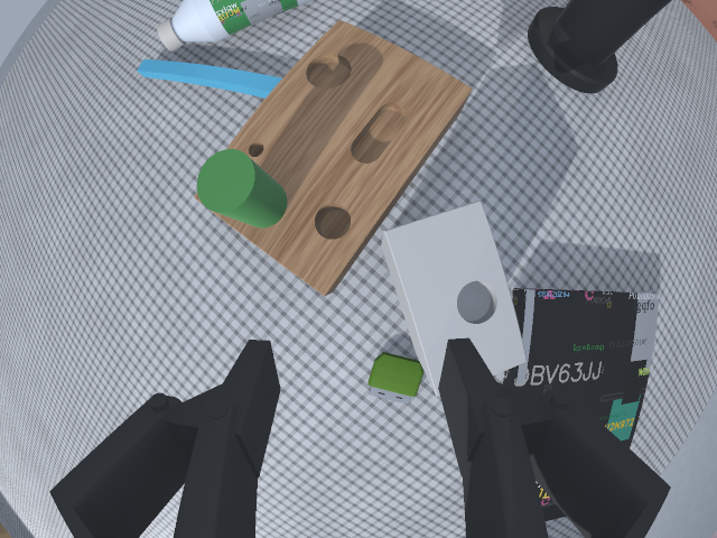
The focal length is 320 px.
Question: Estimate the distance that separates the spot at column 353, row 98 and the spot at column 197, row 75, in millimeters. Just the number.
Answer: 141

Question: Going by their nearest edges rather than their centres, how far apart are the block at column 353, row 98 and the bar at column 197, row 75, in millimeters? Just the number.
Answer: 5

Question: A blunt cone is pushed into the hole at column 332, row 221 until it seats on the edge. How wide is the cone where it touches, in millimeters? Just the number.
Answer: 20

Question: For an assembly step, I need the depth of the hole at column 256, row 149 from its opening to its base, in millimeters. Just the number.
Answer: 16

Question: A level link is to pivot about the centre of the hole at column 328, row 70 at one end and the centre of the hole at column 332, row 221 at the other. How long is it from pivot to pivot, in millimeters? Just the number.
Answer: 100

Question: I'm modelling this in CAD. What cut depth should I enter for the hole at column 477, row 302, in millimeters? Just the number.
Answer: 8

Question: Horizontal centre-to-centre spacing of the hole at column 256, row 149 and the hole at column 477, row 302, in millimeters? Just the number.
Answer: 144

